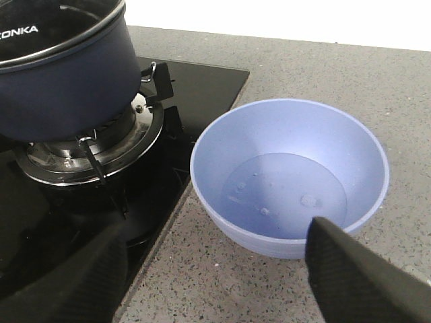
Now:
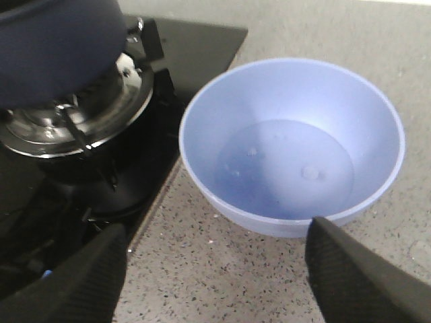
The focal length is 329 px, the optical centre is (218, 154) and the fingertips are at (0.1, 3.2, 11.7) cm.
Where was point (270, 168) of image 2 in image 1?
[272, 196]
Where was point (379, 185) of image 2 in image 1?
[367, 210]
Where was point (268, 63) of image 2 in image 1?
[268, 102]
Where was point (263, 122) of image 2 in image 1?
[265, 155]
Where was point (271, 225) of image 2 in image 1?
[273, 244]
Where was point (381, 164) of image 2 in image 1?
[370, 192]
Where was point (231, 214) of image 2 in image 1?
[237, 234]
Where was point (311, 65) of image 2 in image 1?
[306, 105]
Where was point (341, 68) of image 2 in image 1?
[333, 108]
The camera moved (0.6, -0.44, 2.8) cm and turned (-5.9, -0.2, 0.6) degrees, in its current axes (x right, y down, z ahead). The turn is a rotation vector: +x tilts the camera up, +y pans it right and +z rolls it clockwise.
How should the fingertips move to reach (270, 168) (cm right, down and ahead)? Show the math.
Same point in image 1: (272, 196)
Lens distortion: small
With the camera's turn undone = (272, 196) rotated by (5.9, 0.2, -0.6) degrees = (273, 161)
Shift in y = 161 − 168 = -7 px, too small to triangulate
Depth by eye ≈ 28.4 cm
Right of the camera = (x − centre x) × depth ÷ focal length = (270 − 218) × 28.4 ÷ 329 = 4.5 cm
Down from the camera = (y − centre y) × depth ÷ focal length = (168 − 154) × 28.4 ÷ 329 = 1.2 cm
From the fingertips = (right, down, depth) − fingertips = (4.5, 1.2, 28.4) − (0.1, 3.2, 11.7) = (4.4, -2.0, 16.7) cm
Would closing now pinch that exact spot? no
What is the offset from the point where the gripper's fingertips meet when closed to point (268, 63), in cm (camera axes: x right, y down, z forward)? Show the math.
Same point in image 1: (268, 102)
Lens distortion: small
With the camera's turn undone = (268, 102) rotated by (5.9, 0.2, -0.6) degrees = (270, 66)
Shift in y = 66 − 63 = 3 px, too small to triangulate
Depth by eye ≈ 27.2 cm
Right of the camera = (x − centre x) × depth ÷ focal length = (268 − 218) × 27.2 ÷ 329 = 4.1 cm
Down from the camera = (y − centre y) × depth ÷ focal length = (63 − 154) × 27.2 ÷ 329 = -7.5 cm
From the fingertips = (right, down, depth) − fingertips = (4.1, -7.5, 27.2) − (0.1, 3.2, 11.7) = (4.0, -10.7, 15.5) cm
Would closing now pinch that exact spot? no
